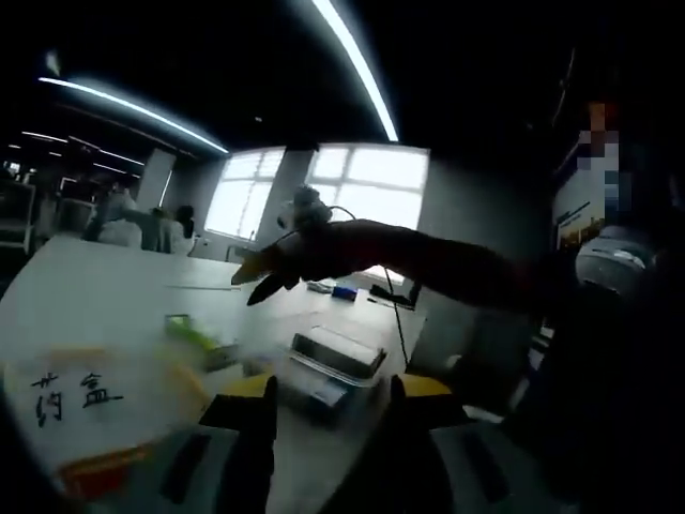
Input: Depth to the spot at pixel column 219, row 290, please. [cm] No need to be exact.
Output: 65cm
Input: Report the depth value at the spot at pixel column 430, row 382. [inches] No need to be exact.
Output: 4in
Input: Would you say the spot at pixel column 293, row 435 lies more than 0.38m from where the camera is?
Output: no
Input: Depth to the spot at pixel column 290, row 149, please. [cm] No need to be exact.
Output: 317cm
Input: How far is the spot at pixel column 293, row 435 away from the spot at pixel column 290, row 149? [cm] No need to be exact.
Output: 376cm
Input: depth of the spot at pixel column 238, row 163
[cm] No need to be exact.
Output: 369cm
